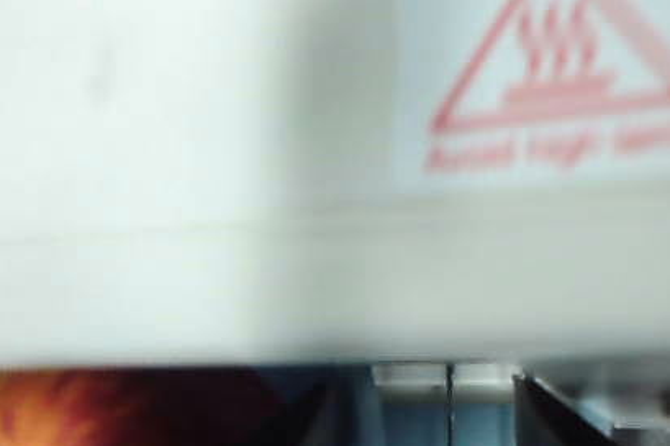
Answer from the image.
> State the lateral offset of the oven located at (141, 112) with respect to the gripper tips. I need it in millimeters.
left: 31
